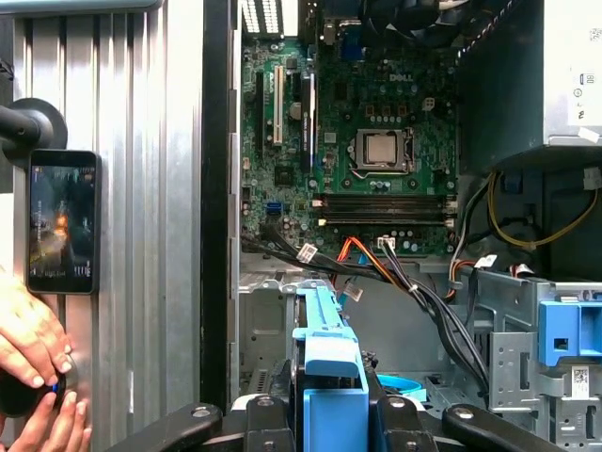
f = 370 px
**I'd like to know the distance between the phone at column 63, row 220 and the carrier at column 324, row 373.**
Measured in 3D, the distance from the phone at column 63, row 220 to the carrier at column 324, row 373 is 16.4 in.

